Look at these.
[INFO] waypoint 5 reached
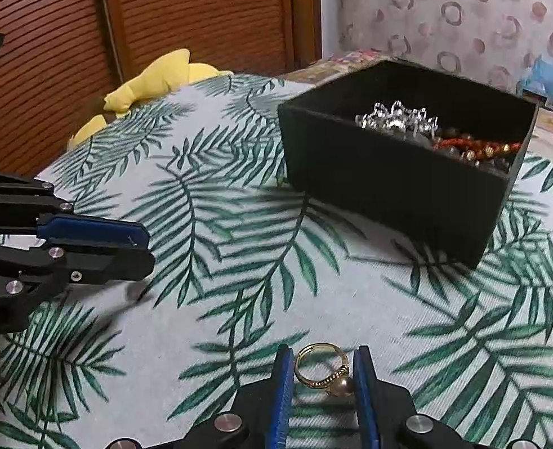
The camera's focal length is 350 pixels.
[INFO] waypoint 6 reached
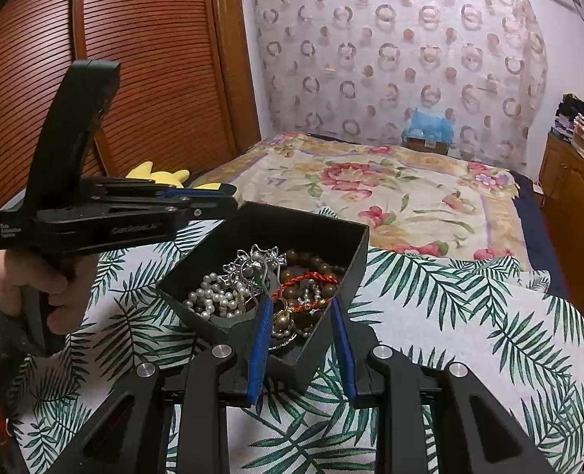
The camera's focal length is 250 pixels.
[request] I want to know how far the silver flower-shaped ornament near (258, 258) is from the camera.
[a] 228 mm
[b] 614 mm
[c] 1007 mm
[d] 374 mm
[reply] a
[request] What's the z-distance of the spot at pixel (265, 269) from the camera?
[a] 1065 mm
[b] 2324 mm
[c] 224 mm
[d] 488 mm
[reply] c
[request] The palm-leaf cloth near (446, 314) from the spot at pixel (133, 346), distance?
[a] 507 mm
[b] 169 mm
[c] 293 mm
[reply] c
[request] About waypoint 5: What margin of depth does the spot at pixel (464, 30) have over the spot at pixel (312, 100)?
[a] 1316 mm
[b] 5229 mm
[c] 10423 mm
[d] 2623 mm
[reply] a
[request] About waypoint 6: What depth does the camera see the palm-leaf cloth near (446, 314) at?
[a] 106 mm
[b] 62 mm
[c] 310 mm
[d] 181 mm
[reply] d
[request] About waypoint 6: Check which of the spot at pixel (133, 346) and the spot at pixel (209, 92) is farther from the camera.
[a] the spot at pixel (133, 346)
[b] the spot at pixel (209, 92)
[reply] b
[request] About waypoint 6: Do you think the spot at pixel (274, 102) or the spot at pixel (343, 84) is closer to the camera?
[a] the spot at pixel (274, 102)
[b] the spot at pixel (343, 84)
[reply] b
